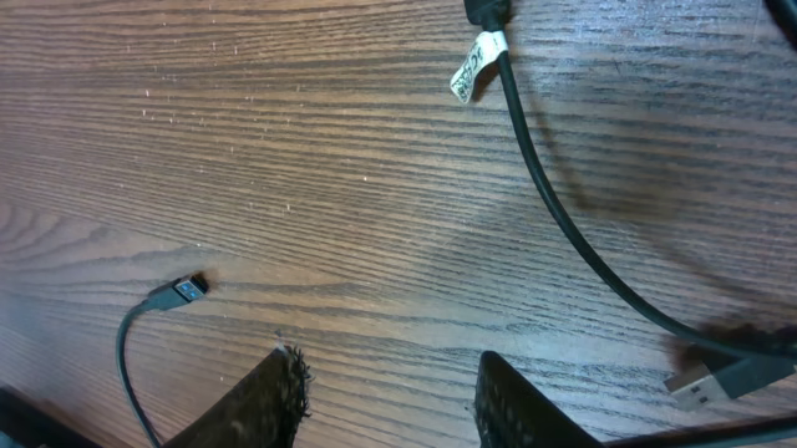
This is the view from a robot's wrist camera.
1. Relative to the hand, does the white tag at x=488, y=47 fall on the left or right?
Right
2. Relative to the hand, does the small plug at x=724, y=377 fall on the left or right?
Right
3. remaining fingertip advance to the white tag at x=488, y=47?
5.4cm
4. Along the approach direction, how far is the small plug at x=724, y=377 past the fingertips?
1.4cm
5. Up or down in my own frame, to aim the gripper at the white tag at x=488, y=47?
Up
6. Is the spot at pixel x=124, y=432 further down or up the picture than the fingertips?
Down
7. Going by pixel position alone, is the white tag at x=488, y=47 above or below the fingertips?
Above
